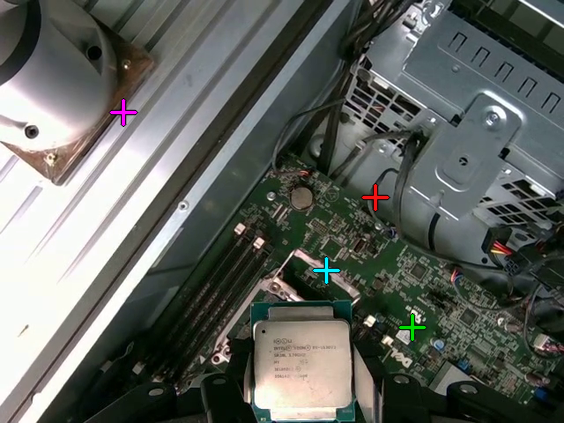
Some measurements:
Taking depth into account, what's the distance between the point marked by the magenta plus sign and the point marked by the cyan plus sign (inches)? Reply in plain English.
~9.8 inches

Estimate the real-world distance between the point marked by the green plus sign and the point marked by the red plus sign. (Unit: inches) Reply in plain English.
Approximately 4.8 inches.

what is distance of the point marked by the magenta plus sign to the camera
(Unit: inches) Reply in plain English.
It's about 13.4 inches away.

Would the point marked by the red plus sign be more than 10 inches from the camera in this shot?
Yes

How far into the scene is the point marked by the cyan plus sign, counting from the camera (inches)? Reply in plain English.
Close to 12.3 inches.

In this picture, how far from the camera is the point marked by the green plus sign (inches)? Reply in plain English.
Around 12.1 inches.

